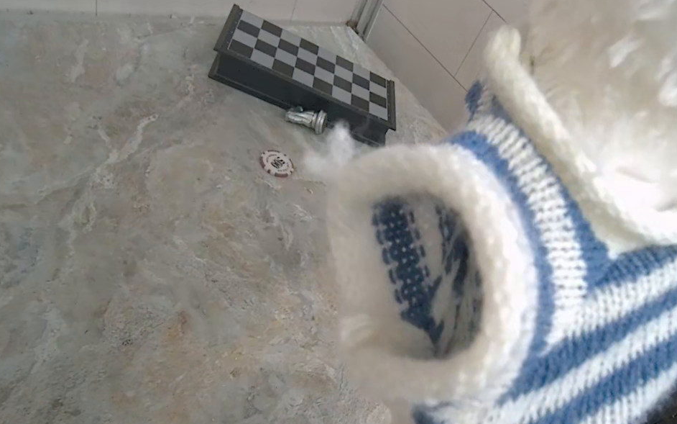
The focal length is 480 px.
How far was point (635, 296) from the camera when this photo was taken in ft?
0.281

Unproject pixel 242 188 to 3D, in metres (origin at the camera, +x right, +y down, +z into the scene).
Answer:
(-0.101, -0.021, 0.554)

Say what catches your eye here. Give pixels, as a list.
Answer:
- sleeve [414,281]

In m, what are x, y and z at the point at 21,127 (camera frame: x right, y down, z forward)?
(-0.286, -0.070, 0.502)

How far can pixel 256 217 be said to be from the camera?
53.3 centimetres

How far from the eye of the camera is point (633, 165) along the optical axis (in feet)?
0.283

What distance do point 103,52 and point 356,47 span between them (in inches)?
16.33

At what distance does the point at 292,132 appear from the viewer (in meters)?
0.653

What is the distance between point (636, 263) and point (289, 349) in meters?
0.386

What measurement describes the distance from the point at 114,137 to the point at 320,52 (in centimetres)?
32.0

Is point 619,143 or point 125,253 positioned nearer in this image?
point 619,143

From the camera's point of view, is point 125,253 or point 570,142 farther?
point 125,253

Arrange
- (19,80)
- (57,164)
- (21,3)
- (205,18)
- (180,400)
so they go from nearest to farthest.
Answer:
1. (180,400)
2. (57,164)
3. (19,80)
4. (21,3)
5. (205,18)

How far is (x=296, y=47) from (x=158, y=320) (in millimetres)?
434

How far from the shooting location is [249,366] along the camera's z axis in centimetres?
41.9

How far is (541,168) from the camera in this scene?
0.082 metres

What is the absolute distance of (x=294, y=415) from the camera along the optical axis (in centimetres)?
40.2

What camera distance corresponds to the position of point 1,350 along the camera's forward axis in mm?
365
